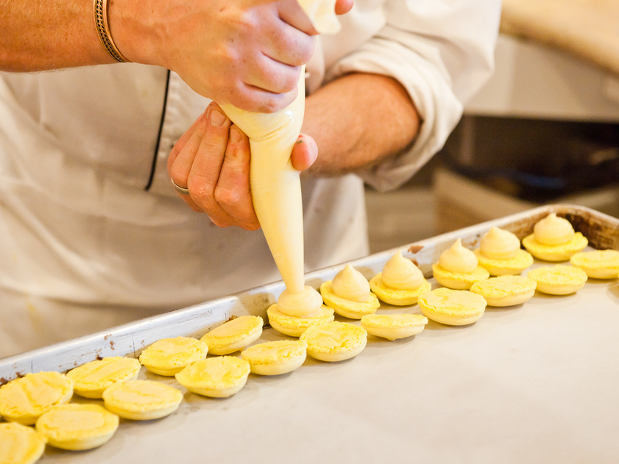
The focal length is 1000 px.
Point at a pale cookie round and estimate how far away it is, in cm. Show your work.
Position in the image: (77, 426)
Edge pixels: (36, 427), (118, 425)
Span in the image = √((118 - 36)² + (427 - 425)²) = 82 px
Physical span ≈ 5.4 cm
Distance from the camera = focal length × physical span / span in the image = 1000 × 5.4 / 82 = 65.9 cm
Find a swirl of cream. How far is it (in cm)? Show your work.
Position in the image: (299, 303)
Edge pixels: (277, 305), (321, 301)
Span in the image = √((321 - 277)² + (305 - 301)²) = 44 px
Physical span ≈ 3.4 cm
Distance from the camera = focal length × physical span / span in the image = 1000 × 3.4 / 44 = 77.3 cm
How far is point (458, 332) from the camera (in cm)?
76.4
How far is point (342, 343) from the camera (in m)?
0.73
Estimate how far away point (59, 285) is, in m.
0.95
